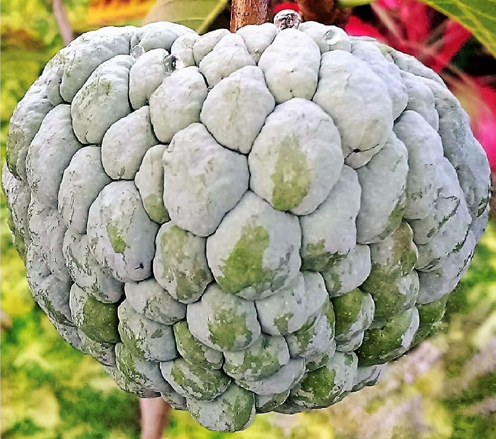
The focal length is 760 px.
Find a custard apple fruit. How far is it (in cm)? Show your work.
Location: (242, 209)
Opposite edges: (6, 195), (482, 226)
Apparent span = √((482 − 6)² + (226 − 195)²) = 477 px
True span ≈ 8.8 cm
Depth = focal length × true span ÷ apparent span = 760 × 8.8 ÷ 477 = 14.0 cm
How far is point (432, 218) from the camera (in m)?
0.14
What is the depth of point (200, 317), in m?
0.14
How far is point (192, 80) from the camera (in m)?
0.14
